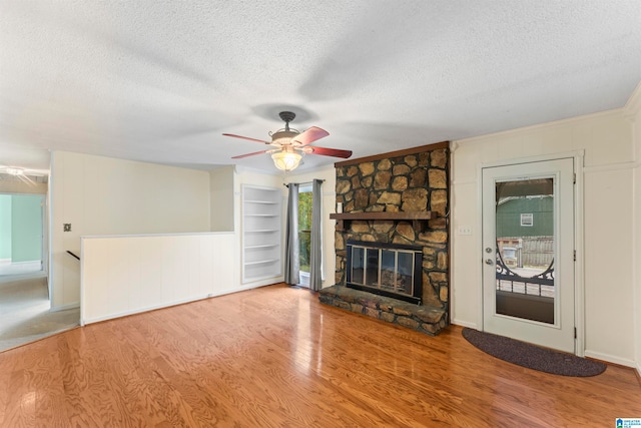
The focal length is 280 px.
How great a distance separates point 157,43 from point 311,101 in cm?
122

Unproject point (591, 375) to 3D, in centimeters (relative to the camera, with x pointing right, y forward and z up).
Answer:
(249, 255, -148)

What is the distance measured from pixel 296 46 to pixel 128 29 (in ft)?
3.09

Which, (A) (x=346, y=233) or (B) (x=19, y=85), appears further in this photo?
(A) (x=346, y=233)

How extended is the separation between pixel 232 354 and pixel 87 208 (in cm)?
372

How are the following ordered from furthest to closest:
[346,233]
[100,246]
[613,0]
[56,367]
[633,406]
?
[346,233]
[100,246]
[56,367]
[633,406]
[613,0]

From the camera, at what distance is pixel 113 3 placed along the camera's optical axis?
4.49 ft

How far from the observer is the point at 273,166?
555 centimetres

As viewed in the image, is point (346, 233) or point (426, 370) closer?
point (426, 370)

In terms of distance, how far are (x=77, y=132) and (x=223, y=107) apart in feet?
7.23

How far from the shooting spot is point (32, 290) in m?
5.64

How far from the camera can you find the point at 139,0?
4.45ft

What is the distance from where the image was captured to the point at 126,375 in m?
2.55

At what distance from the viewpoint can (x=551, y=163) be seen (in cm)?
310

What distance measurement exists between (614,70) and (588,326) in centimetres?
247

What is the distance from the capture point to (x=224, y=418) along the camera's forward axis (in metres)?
2.01

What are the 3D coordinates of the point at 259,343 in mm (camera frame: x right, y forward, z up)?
(-702, 3213, -1496)

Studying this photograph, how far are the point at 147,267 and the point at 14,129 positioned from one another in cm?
229

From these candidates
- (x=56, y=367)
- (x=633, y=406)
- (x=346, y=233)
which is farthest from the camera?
(x=346, y=233)

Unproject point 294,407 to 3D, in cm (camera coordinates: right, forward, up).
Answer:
(-20, 212, -148)

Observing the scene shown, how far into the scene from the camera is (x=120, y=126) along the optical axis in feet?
10.4

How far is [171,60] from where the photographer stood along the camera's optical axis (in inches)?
73.2

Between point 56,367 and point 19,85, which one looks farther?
point 56,367
